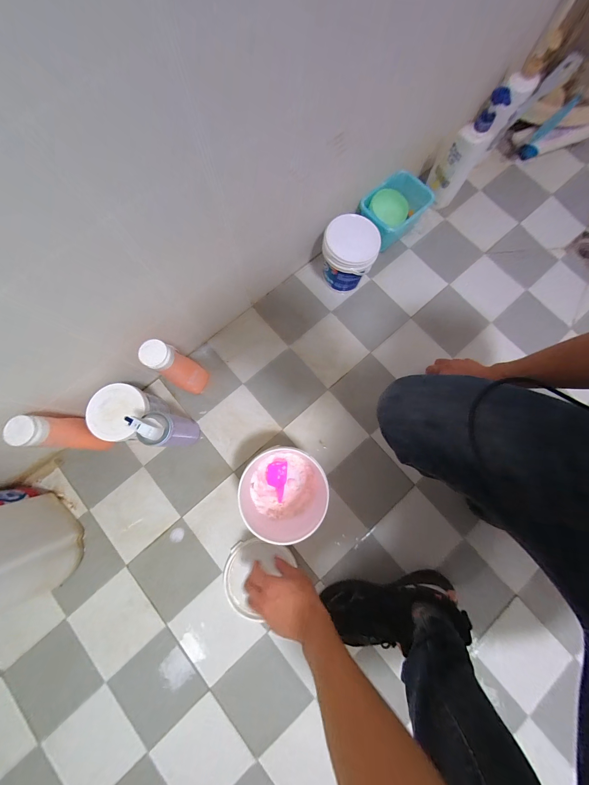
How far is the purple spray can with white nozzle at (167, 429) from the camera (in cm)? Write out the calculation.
Edges: (128, 427), (199, 427)
Real size ≈ 14.6 cm
Apparent size = 199 − 128 = 71 px
Focal length ≈ 260 px
Distance = focal length × real size ÷ apparent size = 260 × 14.6 ÷ 71 = 53.5 cm
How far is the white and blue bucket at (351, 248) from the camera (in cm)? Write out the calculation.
Edges: (350, 213), (350, 291)
Real size ≈ 19.6 cm
Apparent size = 291 − 213 = 78 px
Distance = focal length × real size ÷ apparent size = 260 × 19.6 ÷ 78 = 65.3 cm
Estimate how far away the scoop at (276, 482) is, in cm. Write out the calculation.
Edges: (279, 459), (279, 502)
Real size ≈ 9.8 cm
Apparent size = 502 − 459 = 43 px
Distance = focal length × real size ÷ apparent size = 260 × 9.8 ÷ 43 = 59.3 cm
